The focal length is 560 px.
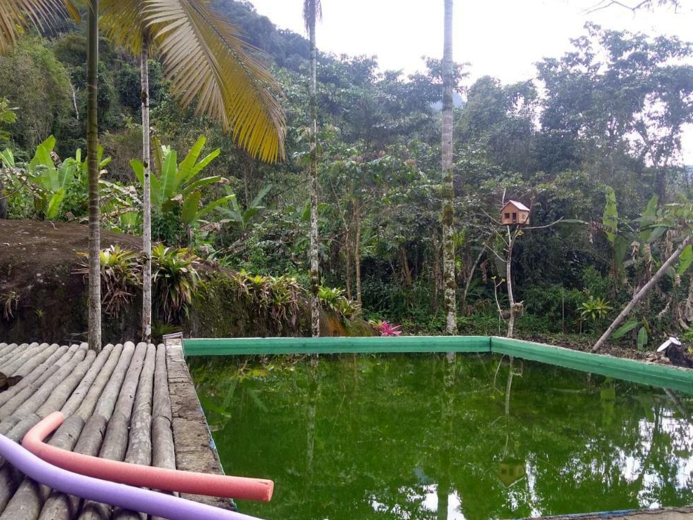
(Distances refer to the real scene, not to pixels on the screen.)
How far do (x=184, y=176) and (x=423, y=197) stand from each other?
4628mm

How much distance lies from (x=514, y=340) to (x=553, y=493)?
481 centimetres

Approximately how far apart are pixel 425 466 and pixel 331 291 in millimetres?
6230

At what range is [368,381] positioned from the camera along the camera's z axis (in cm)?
561

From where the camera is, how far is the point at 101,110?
17.4 m

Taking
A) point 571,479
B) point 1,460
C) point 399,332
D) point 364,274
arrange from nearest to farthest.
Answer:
point 1,460, point 571,479, point 399,332, point 364,274

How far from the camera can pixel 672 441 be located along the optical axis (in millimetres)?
3947

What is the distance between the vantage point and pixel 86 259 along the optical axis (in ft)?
21.7

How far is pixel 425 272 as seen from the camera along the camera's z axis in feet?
40.3

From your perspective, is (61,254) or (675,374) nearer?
(675,374)

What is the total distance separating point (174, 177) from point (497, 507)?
7.34m

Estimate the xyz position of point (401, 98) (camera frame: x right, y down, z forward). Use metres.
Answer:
(1.31, -3.87, 13.52)

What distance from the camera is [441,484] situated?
9.98 ft

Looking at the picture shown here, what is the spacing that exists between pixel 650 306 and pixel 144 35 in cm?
1009

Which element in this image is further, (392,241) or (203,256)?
(392,241)

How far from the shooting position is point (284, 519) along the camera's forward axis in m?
2.52

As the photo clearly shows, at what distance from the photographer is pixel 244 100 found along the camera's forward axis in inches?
189

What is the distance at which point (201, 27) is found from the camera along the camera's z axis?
429 centimetres

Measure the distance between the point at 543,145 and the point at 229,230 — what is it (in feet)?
23.4

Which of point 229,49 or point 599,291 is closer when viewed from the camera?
point 229,49

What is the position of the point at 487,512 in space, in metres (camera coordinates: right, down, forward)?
(0.68, 1.22, 2.66)

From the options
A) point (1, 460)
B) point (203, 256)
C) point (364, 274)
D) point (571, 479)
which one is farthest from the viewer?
point (364, 274)

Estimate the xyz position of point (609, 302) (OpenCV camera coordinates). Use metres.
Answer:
(5.31, 0.87, 11.40)
